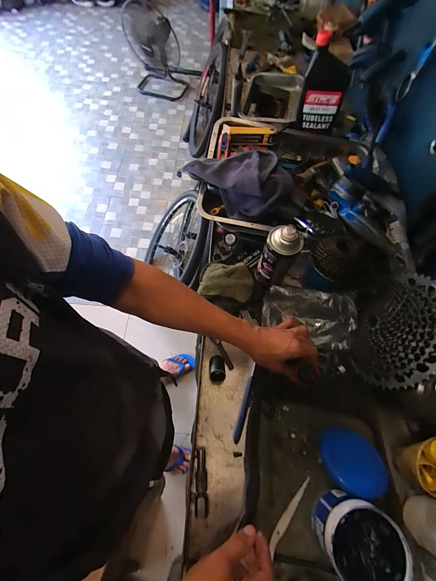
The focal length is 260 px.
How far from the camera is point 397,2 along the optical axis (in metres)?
0.47

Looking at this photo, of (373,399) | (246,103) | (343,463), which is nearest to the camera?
(343,463)

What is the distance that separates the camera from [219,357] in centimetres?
52.2

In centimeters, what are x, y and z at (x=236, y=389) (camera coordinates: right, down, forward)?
(3.5, 19.2, 50.8)

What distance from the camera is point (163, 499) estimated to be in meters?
1.13

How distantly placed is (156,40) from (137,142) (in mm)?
741

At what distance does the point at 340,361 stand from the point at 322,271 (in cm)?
18.3

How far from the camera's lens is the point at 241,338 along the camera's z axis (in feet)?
1.45

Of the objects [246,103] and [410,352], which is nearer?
[410,352]

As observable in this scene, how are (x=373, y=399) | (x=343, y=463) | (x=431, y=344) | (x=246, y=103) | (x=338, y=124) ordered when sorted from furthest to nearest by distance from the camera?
(x=246, y=103)
(x=338, y=124)
(x=373, y=399)
(x=343, y=463)
(x=431, y=344)

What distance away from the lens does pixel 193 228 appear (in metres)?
1.34

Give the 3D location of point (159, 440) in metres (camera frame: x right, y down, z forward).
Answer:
(-0.098, 0.250, 0.436)

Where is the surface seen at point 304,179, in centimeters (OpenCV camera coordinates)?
(19.8, -25.4, 60.1)

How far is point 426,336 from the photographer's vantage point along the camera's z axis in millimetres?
396

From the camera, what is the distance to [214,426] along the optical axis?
18.85 inches

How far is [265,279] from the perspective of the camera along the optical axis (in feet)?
1.82

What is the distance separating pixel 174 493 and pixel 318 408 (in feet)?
3.24

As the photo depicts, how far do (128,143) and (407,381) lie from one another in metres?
2.35

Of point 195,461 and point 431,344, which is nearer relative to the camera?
point 431,344

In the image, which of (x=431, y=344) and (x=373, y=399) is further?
(x=373, y=399)

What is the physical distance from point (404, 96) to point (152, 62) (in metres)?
2.37

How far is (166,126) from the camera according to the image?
2187mm

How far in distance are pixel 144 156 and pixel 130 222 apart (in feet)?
2.08
